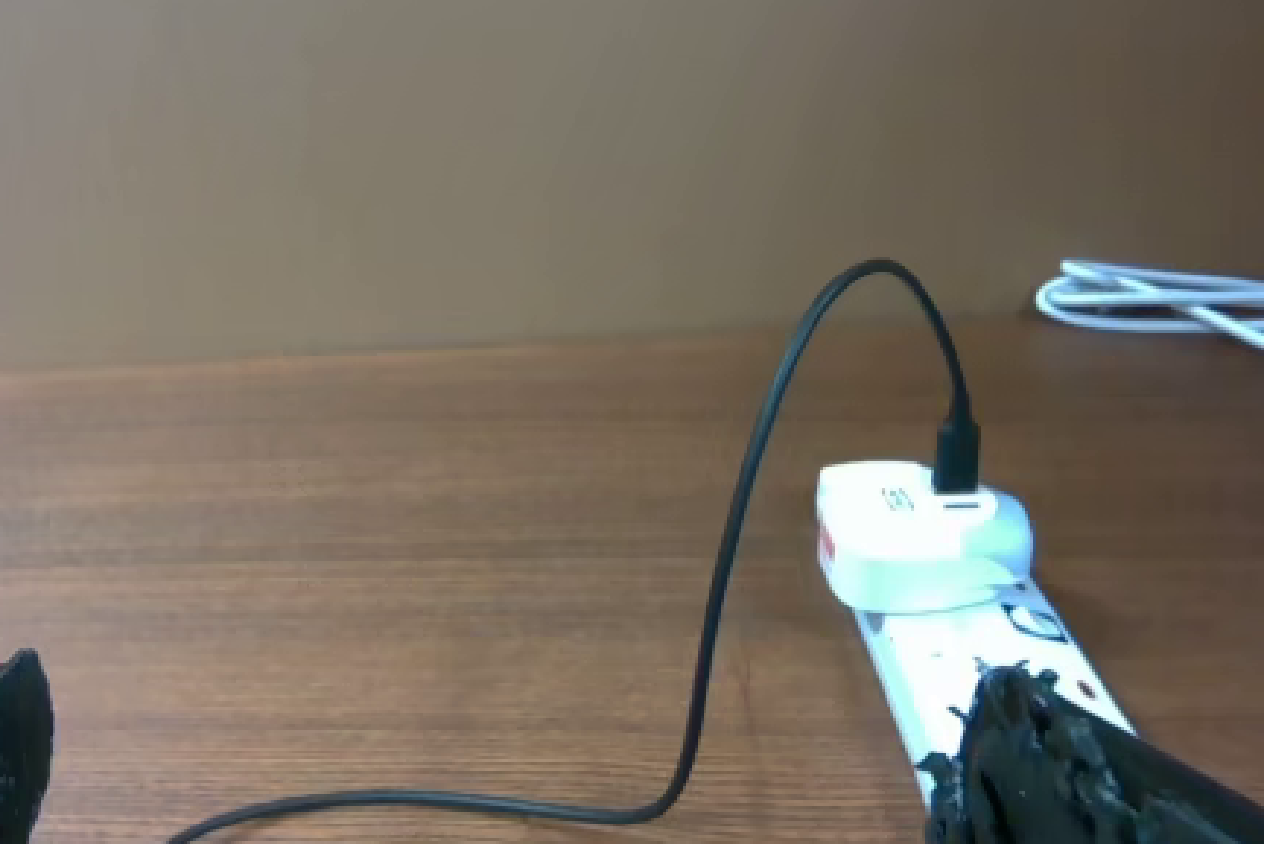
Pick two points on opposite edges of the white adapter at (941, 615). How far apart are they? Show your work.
Actual size ≈ 6.1 cm
Edge pixels: (868, 649), (1030, 575)
Size in pixels = √((1030 - 868)² + (649 - 575)²) = 178 px
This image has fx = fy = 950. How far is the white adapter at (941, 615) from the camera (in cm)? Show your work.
Distance = focal length × actual size / size in pixels = 950 × 6.1 / 178 = 32.6 cm
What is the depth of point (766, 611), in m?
0.373
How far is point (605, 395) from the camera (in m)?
0.555
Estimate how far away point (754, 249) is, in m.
0.608
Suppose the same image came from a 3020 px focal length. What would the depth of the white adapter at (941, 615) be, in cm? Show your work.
Distance = focal length × actual size / size in pixels = 3020 × 6.1 / 178 = 103.5 cm
